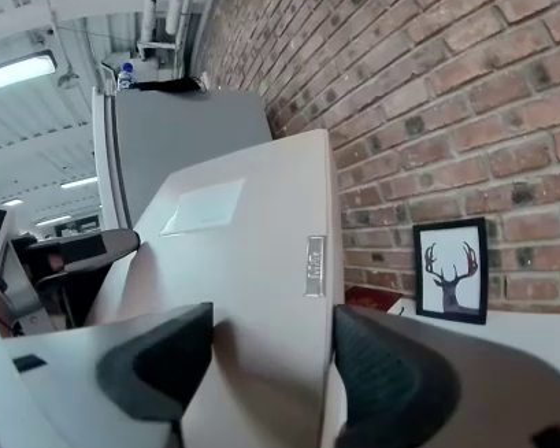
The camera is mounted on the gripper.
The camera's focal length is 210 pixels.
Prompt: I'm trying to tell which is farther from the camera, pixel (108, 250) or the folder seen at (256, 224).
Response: pixel (108, 250)

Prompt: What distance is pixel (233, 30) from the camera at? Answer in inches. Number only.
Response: 32.7

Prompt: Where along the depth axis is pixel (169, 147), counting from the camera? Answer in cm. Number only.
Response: 51.4

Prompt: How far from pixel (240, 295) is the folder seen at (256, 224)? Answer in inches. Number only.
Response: 1.7

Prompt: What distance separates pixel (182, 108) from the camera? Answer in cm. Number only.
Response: 53.8

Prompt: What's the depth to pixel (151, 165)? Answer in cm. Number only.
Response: 48.8

